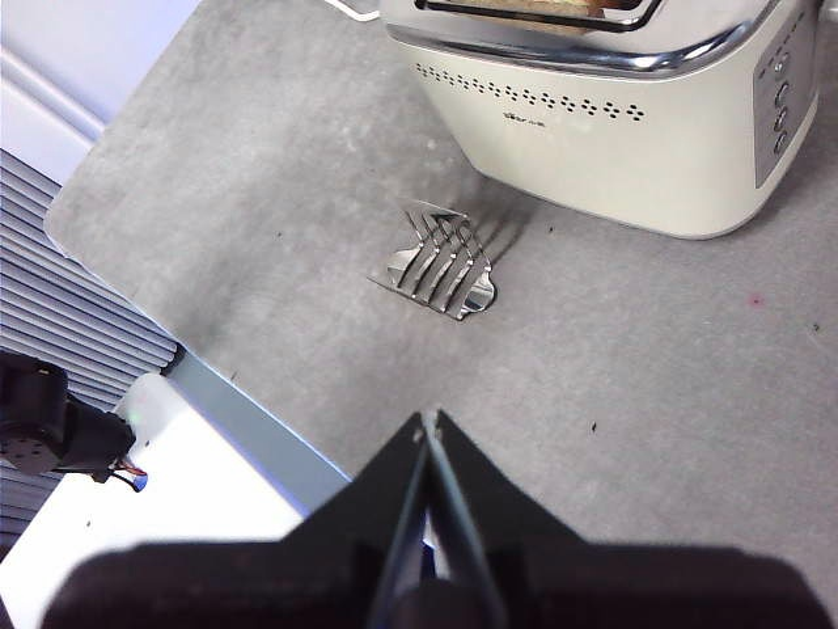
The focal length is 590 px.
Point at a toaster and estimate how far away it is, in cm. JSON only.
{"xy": [650, 114], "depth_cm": 30.5}
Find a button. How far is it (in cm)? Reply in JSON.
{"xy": [781, 97], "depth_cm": 32.2}
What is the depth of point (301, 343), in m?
0.546
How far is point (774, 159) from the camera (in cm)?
36.2
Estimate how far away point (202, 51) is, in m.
0.858
